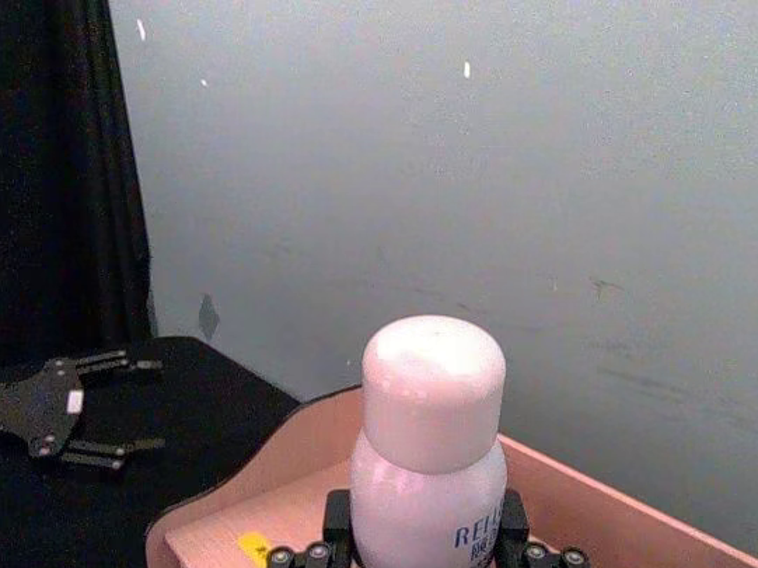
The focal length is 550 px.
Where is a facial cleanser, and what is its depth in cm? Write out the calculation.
Position in the image: (428, 491)
Endpoints: (349, 469), (506, 469)
Span in pixels = 506 − 349 = 157 px
Physical span ≈ 3.9 cm
Depth = focal length × physical span ÷ span in pixels = 550 × 3.9 ÷ 157 = 13.7 cm
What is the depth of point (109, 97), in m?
0.874
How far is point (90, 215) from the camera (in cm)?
89.4
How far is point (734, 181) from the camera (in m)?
0.305
